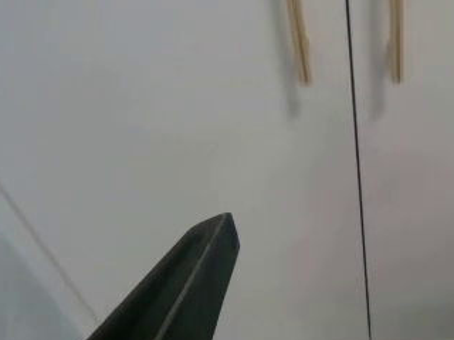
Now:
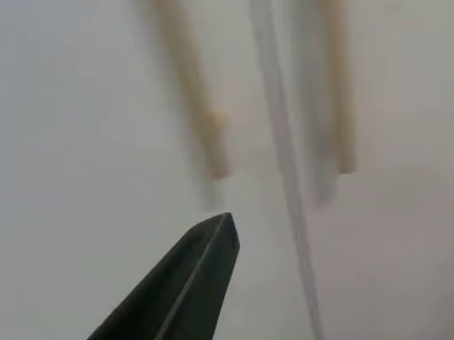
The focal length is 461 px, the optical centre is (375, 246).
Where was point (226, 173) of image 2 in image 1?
[308, 83]
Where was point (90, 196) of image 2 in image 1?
[211, 101]
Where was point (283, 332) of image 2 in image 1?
[336, 233]
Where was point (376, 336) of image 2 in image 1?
[410, 242]
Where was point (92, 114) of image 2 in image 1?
[224, 35]
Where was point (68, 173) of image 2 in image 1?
[199, 82]
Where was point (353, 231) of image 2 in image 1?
[397, 139]
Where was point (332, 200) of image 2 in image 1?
[383, 111]
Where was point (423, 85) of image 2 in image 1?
[453, 18]
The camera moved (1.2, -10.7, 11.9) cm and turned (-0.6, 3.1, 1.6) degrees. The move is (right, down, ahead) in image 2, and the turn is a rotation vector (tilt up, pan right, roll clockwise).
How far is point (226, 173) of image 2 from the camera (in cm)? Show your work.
Same point in image 1: (308, 83)
Lens distortion: small
Corrected for the turn = (308, 83) rotated by (0.6, -3.1, -1.6) degrees = (277, 78)
Shift in y = 78 − 173 = -95 px
Pixels from centre = 78 − 246 = -168 px
Depth = (focal length × move down − pixels from centre × move ahead) ÷ shift = (461 × (-10.7) − (-168) × 11.9) ÷ (-95) = (-4932.7 − (-1999.2)) ÷ (-95) = -2933.5 ÷ (-95) = 30.9 cm
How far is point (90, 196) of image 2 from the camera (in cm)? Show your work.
Same point in image 1: (211, 101)
Lens distortion: small
Corrected for the turn = (211, 101) rotated by (0.6, -3.1, -1.6) degrees = (178, 98)
Shift in y = 98 − 196 = -98 px
Pixels from centre = 98 − 246 = -148 px
Depth = (focal length × move down − pixels from centre × move ahead) ÷ shift = (461 × (-10.7) − (-148) × 11.9) ÷ (-98) = (-4932.7 − (-1761.2)) ÷ (-98) = -3171.5 ÷ (-98) = 32.4 cm
